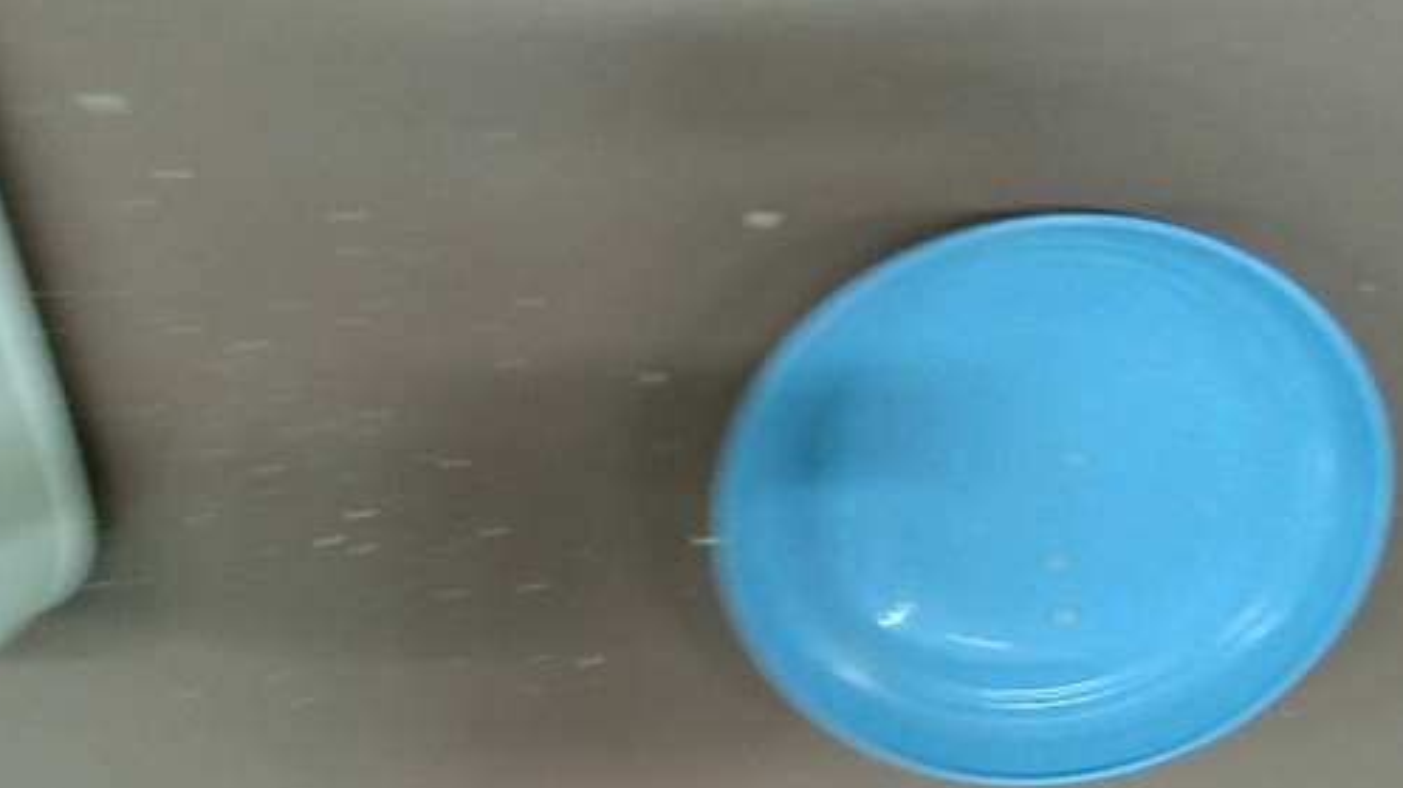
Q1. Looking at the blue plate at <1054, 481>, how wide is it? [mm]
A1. Approximately 200mm

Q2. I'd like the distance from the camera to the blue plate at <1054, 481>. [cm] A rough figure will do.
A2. Approximately 35cm

